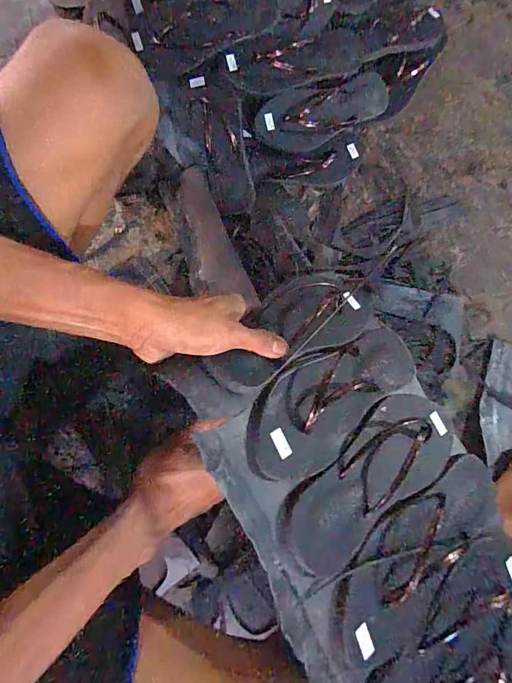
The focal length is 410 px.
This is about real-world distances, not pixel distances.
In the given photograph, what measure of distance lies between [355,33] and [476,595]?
788 mm

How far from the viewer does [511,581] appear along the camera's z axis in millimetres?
469

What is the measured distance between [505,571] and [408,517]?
0.149 meters

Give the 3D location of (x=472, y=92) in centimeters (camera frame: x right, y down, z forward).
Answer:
(39.5, -45.6, 68.0)

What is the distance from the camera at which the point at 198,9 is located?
20.61 inches

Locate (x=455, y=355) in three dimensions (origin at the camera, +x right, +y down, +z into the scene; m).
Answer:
(0.290, 0.015, 0.601)

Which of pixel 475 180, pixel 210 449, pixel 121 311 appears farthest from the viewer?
pixel 475 180

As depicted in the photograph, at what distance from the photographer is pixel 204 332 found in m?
0.348

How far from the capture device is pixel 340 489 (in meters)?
0.397

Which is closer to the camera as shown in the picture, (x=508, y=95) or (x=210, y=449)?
(x=210, y=449)

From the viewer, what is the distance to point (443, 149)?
2.186ft

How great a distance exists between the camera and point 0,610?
332 millimetres

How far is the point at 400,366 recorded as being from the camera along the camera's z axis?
47.7 cm

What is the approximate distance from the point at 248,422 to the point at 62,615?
20.0cm

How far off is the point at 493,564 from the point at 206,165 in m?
0.636

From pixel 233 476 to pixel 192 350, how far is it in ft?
0.364

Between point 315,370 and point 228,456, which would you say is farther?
point 315,370

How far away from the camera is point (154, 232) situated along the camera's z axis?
2.155 feet

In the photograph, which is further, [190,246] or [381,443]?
[190,246]

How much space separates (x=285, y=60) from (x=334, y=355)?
457 millimetres

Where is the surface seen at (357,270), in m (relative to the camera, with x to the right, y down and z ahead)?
(0.159, -0.117, 0.631)

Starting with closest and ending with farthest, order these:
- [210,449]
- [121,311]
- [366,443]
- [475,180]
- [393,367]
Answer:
[121,311]
[210,449]
[366,443]
[393,367]
[475,180]

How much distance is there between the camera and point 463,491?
46.0cm
